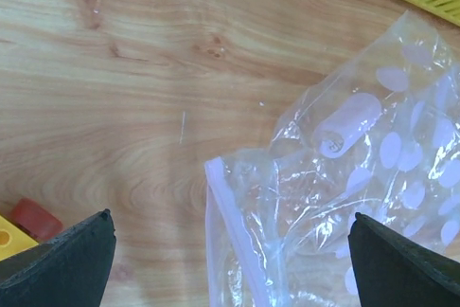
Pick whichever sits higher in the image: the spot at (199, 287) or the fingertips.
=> The fingertips.
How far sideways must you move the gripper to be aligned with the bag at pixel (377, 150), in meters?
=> Right by 0.099 m.
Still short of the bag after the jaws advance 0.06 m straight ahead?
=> Yes.
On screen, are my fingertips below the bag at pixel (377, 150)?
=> Yes.
